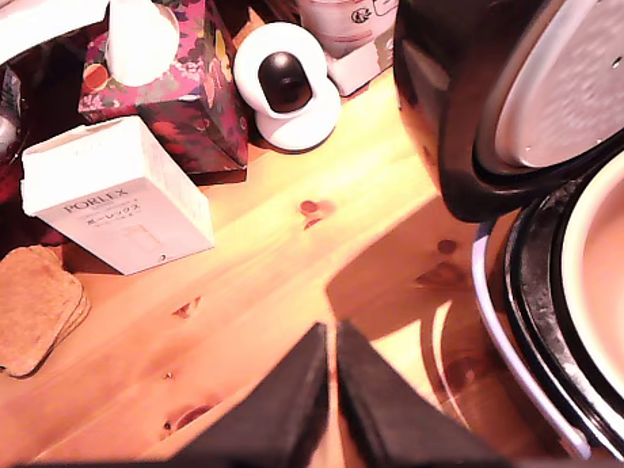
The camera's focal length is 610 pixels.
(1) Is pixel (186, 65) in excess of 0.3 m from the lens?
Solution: Yep.
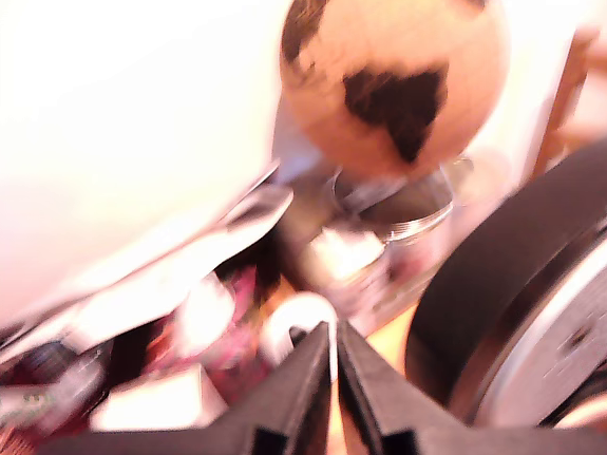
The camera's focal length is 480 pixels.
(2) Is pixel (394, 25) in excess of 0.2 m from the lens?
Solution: Yep.
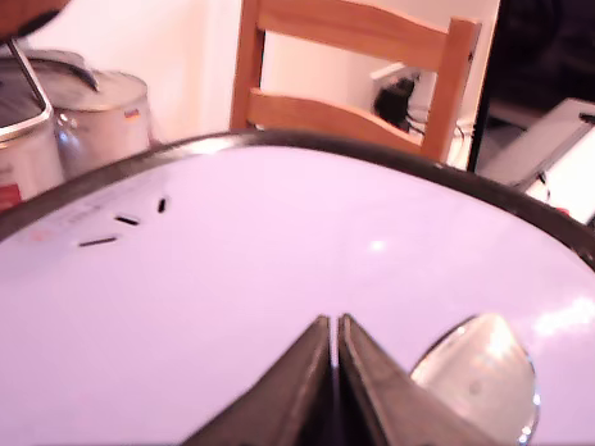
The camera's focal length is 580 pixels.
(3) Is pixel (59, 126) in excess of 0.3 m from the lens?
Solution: Yep.
